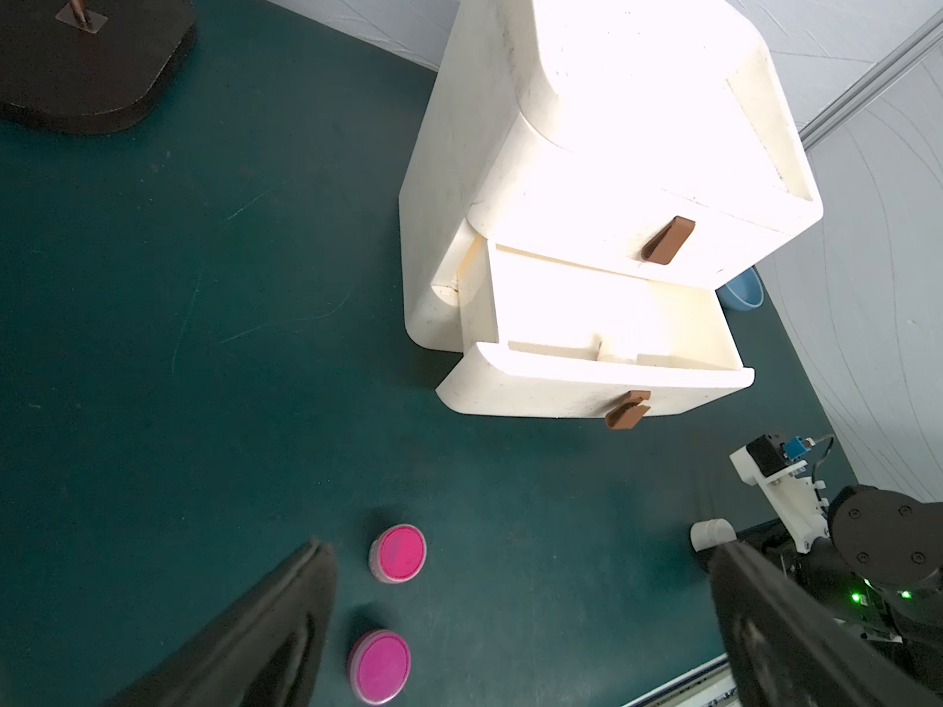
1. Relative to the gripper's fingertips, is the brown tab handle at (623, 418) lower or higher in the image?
The brown tab handle at (623, 418) is higher in the image.
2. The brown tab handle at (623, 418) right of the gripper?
Yep.
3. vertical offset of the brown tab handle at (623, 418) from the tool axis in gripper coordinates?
For the arm to point straight at the brown tab handle at (623, 418), its up/down shift in the end effector's frame is 3.8 in down.
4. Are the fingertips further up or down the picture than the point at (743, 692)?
The fingertips are further up in the picture.
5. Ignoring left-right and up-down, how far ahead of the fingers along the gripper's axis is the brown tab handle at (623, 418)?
The brown tab handle at (623, 418) is 7.2 in ahead.
